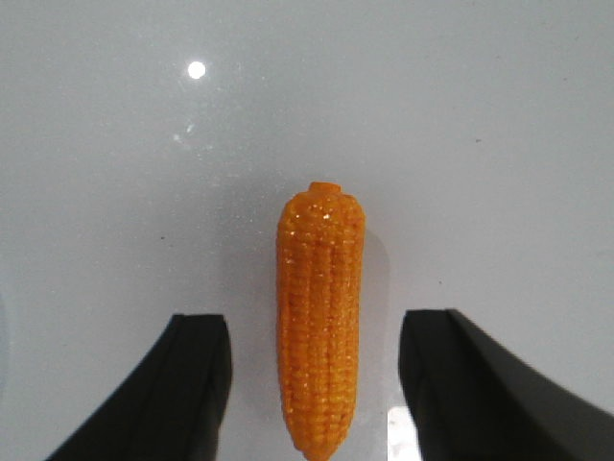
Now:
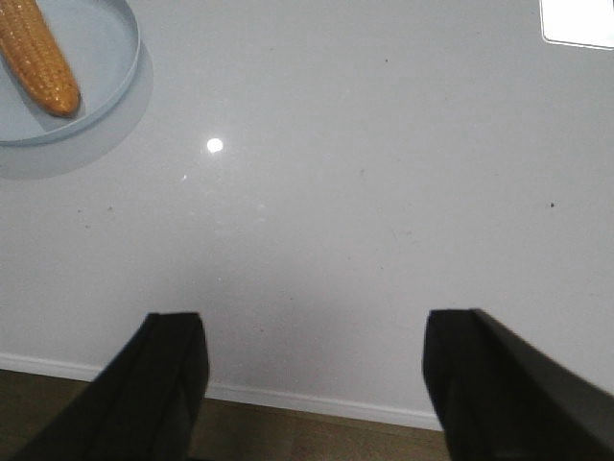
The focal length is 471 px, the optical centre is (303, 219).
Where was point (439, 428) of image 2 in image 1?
out of view
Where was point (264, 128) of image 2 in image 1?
hidden
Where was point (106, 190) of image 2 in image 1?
out of view
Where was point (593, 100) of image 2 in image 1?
out of view
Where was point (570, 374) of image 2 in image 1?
on the gripper
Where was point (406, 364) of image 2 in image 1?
out of view
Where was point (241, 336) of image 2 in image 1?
out of view
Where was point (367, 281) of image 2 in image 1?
out of view
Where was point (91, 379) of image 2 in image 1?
out of view
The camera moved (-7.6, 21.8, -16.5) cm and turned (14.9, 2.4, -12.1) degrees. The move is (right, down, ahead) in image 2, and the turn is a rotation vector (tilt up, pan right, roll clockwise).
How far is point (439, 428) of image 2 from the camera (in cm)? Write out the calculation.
In image 1: out of view, so can't triangulate
Depth ≈ 30.2 cm
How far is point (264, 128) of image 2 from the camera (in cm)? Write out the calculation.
In image 1: hidden, so can't triangulate
Depth ≈ 39.6 cm
